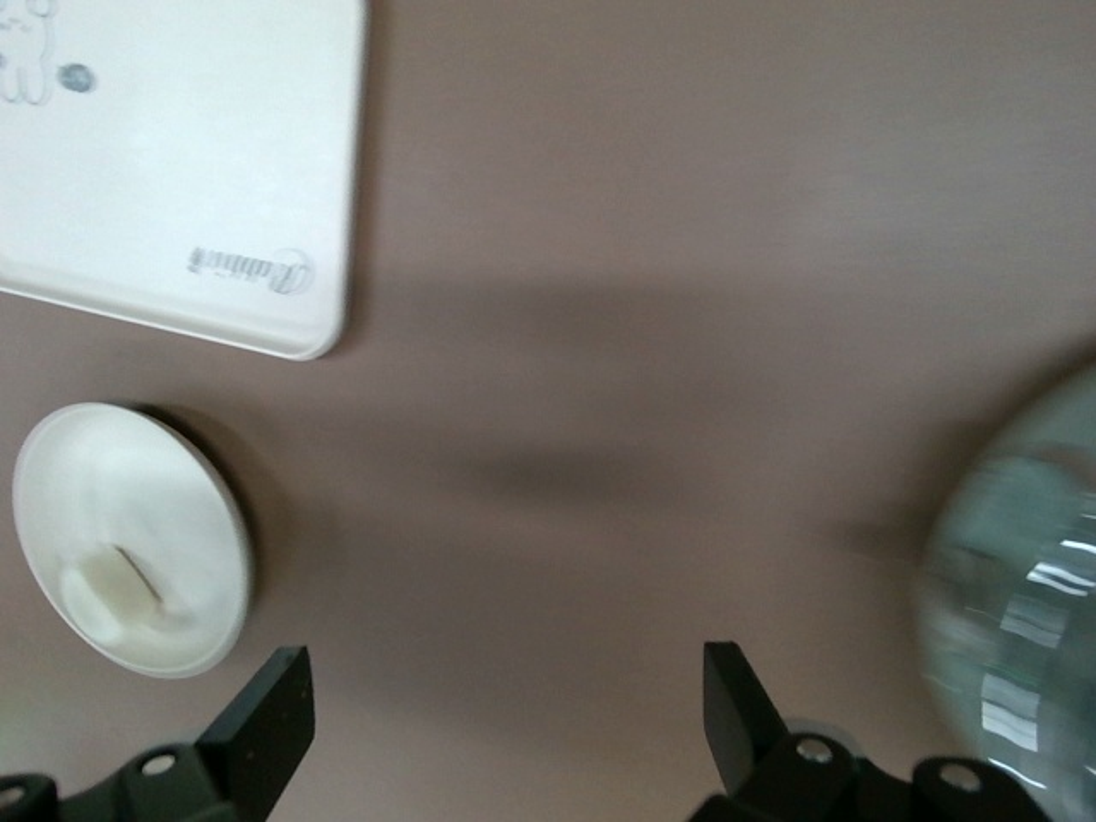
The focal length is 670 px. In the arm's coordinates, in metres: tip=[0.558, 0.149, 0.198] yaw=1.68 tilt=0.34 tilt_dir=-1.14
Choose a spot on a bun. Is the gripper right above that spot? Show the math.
Bun: at (117, 588)
Spot straight below the gripper: (649, 446)
Offset right in the image ≈ -0.382 m
Offset up in the image ≈ -0.130 m
Image right, in the arm's axes = (cos(yaw), sin(yaw)) = (cos(1.68), sin(1.68)) = (-0.109, 0.994)
Image up, in the arm's axes = (-sin(yaw), cos(yaw)) = (-0.994, -0.109)
Move = offset right * image right + offset up * image up = -0.382 * (-0.109, 0.994) + (-0.130) * (-0.994, -0.109) = (0.171, -0.366) m
New position = tip + move = (0.558, 0.149) + (0.171, -0.366) = (0.729, -0.217) m
Distance to move = sqrt(0.171^2 + (-0.366)^2) = 0.404 m
Lined up (within 0.02 m)? 0.404 >= 0.02, so no
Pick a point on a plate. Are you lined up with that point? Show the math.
Plate: at (170, 514)
Spot straight below the gripper: (649, 446)
Offset right in the image ≈ -0.330 m
Offset up in the image ≈ -0.070 m
Image right, in the arm's axes = (cos(yaw), sin(yaw)) = (cos(1.68), sin(1.68)) = (-0.109, 0.994)
Image up, in the arm's axes = (-sin(yaw), cos(yaw)) = (-0.994, -0.109)
Move = offset right * image right + offset up * image up = -0.330 * (-0.109, 0.994) + (-0.070) * (-0.994, -0.109) = (0.106, -0.320) m
New position = tip + move = (0.558, 0.149) + (0.106, -0.320) = (0.664, -0.171) m
Distance to move = sqrt(0.106^2 + (-0.320)^2) = 0.337 m
Lined up (within 0.02 m)? 0.337 >= 0.02, so no
